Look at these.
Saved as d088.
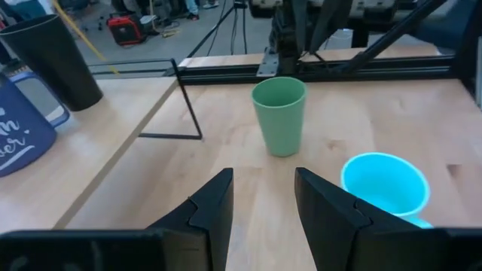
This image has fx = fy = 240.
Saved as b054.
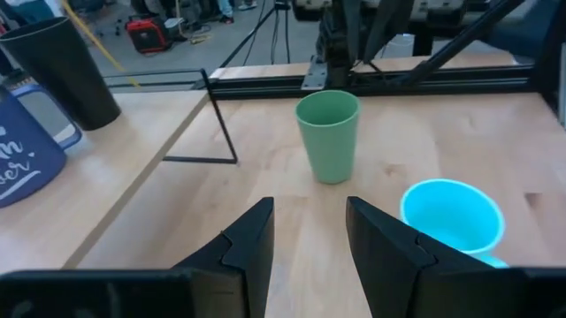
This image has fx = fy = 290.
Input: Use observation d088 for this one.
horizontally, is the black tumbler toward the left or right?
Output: left
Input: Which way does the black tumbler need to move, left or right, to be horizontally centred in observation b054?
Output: right
